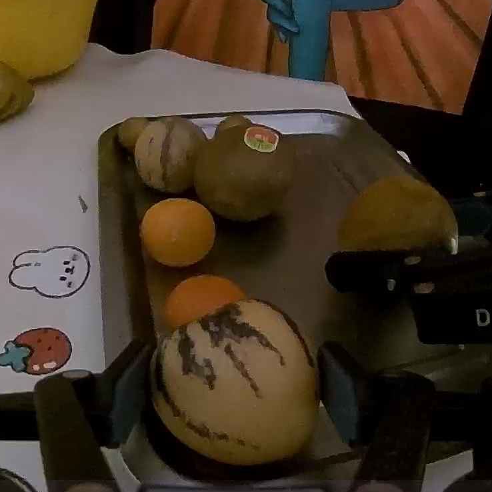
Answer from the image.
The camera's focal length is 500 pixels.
(1) Does hugging the left side of the frame give less or more clearance from the yellow bowl @ (35, 31) than hugging the right side?
(A) less (B) more
Solution: A
(2) Suppose a robot drags the yellow bowl @ (35, 31) a little to the left. Relative to the image, is that toward the centre or away from the centre?
(A) away from the centre (B) toward the centre
Solution: A
